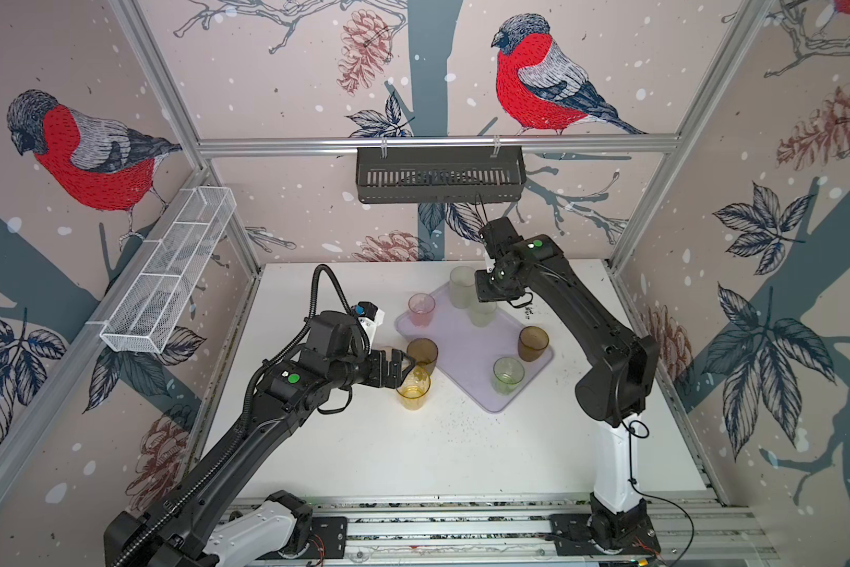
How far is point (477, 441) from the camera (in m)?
0.87
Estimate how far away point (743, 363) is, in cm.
77.2
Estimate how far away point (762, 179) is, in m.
0.72
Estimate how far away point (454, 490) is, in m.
0.81
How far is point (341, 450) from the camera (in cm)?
87.1
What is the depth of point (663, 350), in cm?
103.3
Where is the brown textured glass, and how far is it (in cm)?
(533, 340), 99.6 cm
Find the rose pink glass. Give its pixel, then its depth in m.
(420, 306), 1.082 m
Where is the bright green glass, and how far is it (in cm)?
(507, 374), 96.3 cm
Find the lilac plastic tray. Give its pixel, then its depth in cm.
(467, 347), 100.5 cm
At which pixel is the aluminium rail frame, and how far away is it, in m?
(690, 527), 0.692 m
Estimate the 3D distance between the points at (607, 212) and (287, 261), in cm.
100.6
